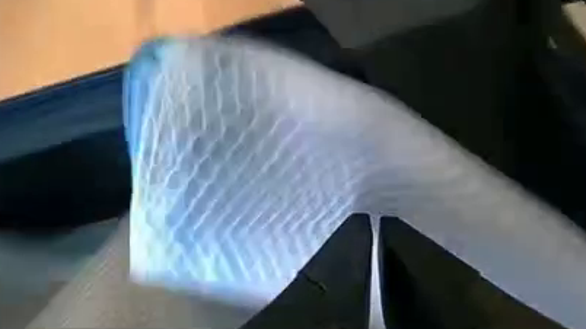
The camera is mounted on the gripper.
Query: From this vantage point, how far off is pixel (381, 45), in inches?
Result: Approximately 3.3 inches.
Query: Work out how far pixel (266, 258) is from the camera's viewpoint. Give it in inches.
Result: Approximately 4.8 inches.
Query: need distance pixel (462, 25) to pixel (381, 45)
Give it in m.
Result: Approximately 0.014 meters.
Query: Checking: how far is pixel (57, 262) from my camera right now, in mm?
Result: Approximately 207 millimeters.
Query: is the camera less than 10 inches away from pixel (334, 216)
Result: Yes.
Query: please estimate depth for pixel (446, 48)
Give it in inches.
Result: Approximately 3.1 inches.
